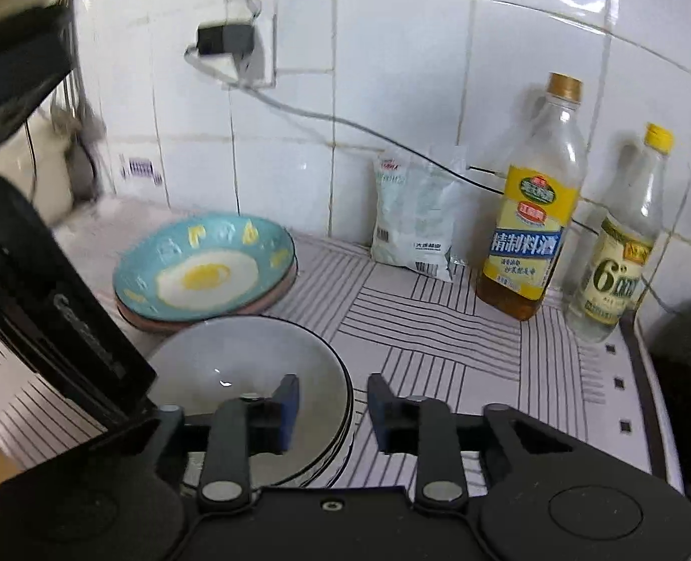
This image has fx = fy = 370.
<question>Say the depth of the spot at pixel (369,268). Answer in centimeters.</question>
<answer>44.6 centimeters</answer>
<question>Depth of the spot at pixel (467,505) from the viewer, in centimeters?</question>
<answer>5.2 centimeters</answer>
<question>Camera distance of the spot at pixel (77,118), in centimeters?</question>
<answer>48.6 centimeters</answer>
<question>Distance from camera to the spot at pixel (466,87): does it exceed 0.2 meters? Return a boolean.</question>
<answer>True</answer>
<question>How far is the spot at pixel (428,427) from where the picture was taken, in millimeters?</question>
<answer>79 millimeters</answer>
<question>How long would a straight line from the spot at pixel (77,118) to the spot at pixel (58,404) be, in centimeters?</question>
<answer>51.4 centimeters</answer>
